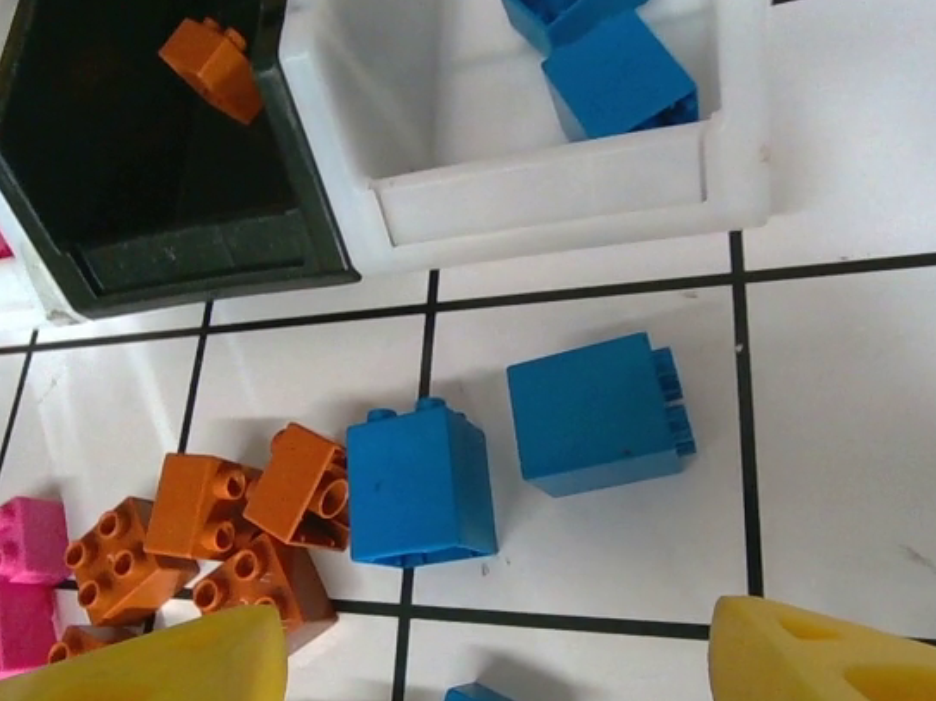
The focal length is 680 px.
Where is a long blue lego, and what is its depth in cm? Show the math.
Position in the image: (614, 80)
Endpoints: (555, 102), (676, 61)
Apparent size = sqrt((676 - 555)^2 + (102 - 61)^2) = 128 px
Real size: about 3.5 cm
Distance from the camera = focal length * real size / apparent size = 680 * 3.5 / 128 = 18.6 cm
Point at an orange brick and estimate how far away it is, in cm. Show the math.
Position in the image: (124, 583)
Endpoints: (95, 528), (156, 609)
Apparent size = sqrt((156 - 95)^2 + (609 - 528)^2) = 101 px
Real size: about 3.5 cm
Distance from the camera = focal length * real size / apparent size = 680 * 3.5 / 101 = 23.6 cm
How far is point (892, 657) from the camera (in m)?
0.071
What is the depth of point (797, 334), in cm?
19.0
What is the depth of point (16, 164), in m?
0.227
